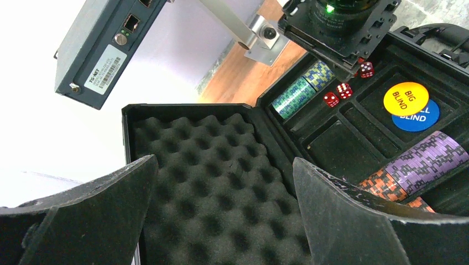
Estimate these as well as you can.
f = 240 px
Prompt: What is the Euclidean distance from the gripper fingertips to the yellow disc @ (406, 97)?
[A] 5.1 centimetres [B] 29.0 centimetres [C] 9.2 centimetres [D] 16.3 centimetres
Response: B

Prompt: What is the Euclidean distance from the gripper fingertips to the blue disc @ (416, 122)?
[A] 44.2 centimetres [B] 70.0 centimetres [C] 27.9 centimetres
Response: C

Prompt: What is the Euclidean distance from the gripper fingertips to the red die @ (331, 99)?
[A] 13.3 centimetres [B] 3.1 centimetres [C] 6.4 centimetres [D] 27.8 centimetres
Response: D

